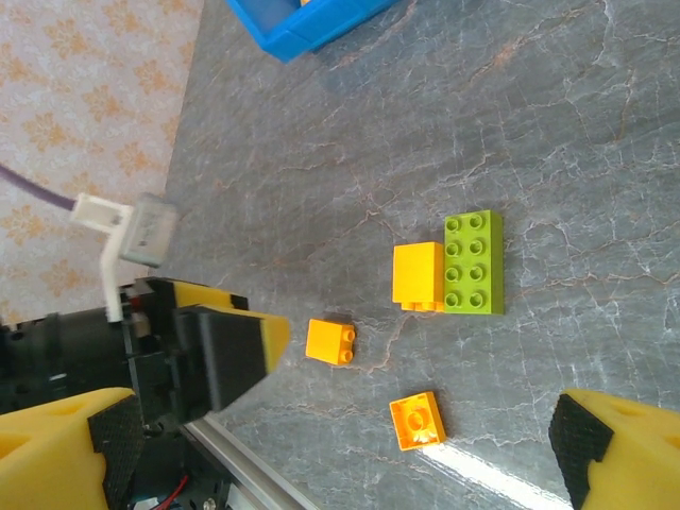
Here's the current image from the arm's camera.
(1) What's the grasp width for the lime green lego near 473,238 in millimeters?
Solution: 35 millimeters
(2) What's the distance from my viewpoint to the blue bin near 287,29 in millimeters?
Solution: 381 millimeters
(3) What is the longest measurement of the lime green lego near 473,238 in millimeters?
Solution: 62 millimeters
(4) Looking at this photo, what's the depth of the lime green lego near 473,238 in millimeters?
Solution: 258 millimeters
